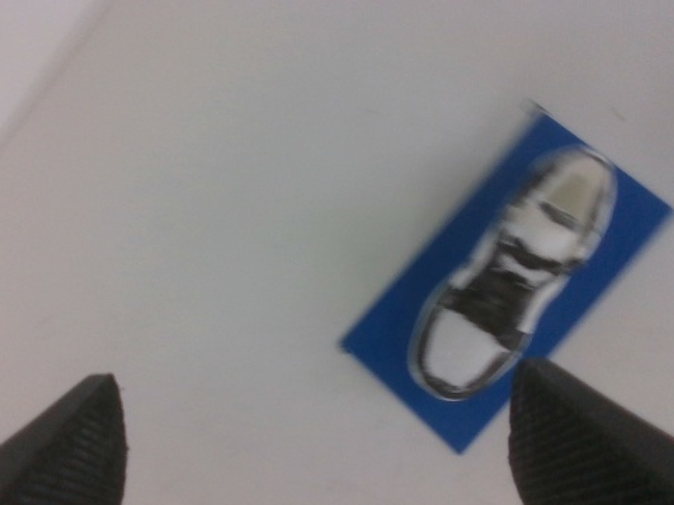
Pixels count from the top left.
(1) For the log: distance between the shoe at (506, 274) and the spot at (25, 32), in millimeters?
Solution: Approximately 359 millimeters
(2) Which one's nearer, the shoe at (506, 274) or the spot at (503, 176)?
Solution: The shoe at (506, 274)
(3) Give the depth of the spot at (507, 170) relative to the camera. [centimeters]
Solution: Approximately 40.3 centimeters
